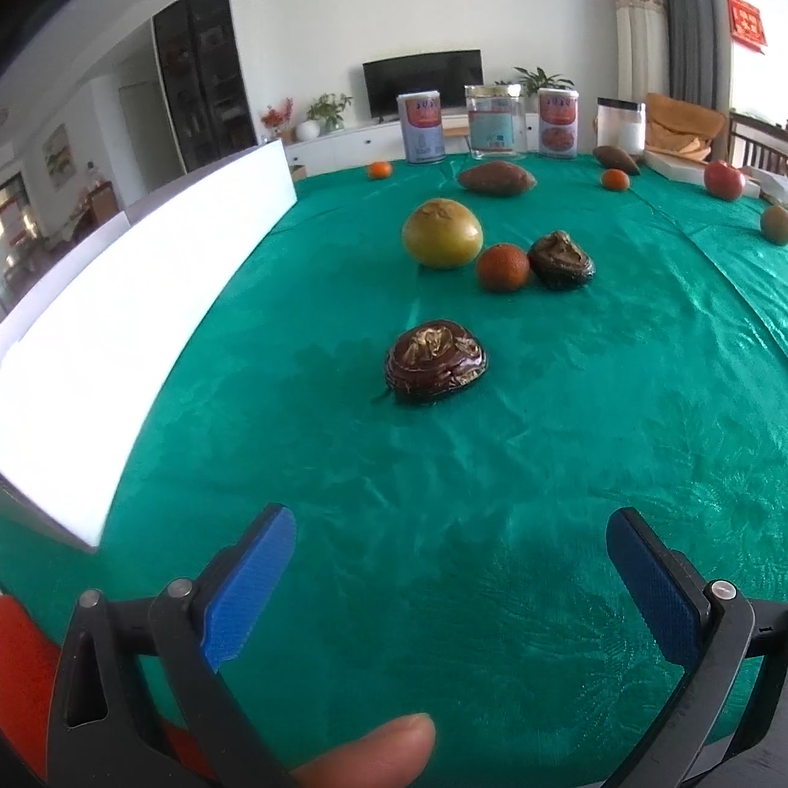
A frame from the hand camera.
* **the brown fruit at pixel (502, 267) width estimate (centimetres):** 3.0
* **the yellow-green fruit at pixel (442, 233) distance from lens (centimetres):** 20.7
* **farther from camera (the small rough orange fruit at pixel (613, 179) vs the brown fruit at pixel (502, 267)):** small rough orange fruit
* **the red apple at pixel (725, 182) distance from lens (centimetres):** 34.1
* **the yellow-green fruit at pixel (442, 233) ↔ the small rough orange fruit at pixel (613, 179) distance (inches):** 10.9
